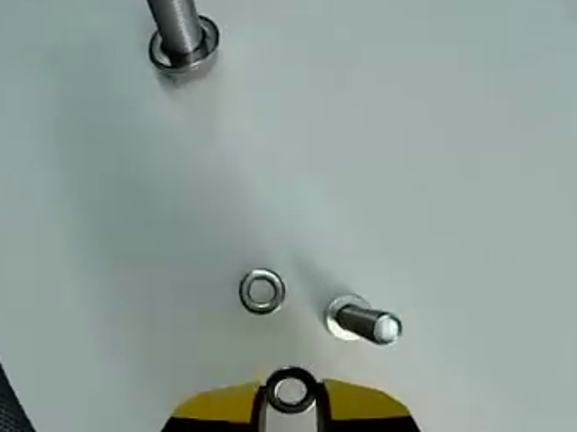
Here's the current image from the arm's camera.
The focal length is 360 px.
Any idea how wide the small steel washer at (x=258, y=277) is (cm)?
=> 2 cm
